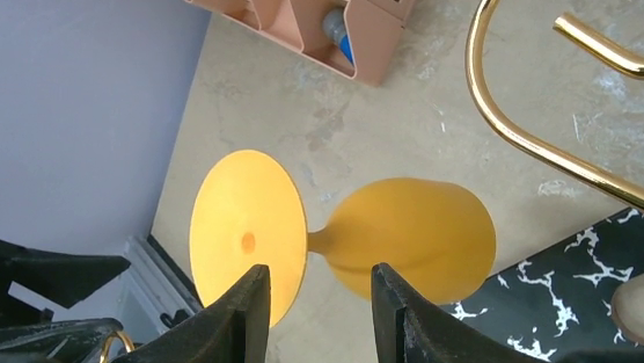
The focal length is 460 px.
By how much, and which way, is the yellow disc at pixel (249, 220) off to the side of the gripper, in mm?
left 29 mm

